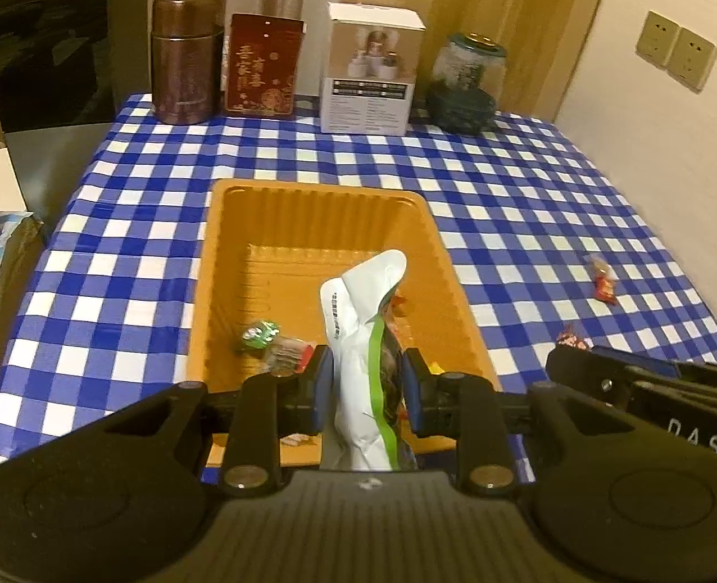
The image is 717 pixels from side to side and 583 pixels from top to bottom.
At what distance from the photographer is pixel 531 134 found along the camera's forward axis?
72.8cm

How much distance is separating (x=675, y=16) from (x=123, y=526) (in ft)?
2.72

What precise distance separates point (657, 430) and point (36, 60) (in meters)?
0.95

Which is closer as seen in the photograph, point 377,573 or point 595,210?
point 377,573

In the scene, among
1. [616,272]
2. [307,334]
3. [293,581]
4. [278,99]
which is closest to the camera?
[293,581]

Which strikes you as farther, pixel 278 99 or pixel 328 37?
pixel 278 99

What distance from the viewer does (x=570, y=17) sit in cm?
60.9

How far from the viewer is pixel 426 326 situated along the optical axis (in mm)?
368

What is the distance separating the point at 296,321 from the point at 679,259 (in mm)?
594

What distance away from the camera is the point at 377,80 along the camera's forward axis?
544 millimetres

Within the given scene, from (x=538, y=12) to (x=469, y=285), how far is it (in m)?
0.58

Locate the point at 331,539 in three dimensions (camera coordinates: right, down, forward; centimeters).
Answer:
(-0.4, 3.4, 5.1)

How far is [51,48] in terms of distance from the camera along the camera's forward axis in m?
0.53

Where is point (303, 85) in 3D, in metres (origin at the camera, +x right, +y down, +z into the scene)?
(-0.099, -0.356, 0.661)

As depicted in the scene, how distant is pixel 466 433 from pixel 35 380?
1.156 ft

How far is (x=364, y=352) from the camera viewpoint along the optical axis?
141 millimetres

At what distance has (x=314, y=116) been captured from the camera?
2.062ft

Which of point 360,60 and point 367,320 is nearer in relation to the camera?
point 367,320

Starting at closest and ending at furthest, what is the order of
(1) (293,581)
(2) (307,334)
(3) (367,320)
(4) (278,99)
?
1. (1) (293,581)
2. (3) (367,320)
3. (2) (307,334)
4. (4) (278,99)

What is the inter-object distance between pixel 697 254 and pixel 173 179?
0.76 m

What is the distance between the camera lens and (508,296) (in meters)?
0.43

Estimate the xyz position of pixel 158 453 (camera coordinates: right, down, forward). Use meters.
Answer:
(-0.036, 0.029, 0.065)

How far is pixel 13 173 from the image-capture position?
694mm
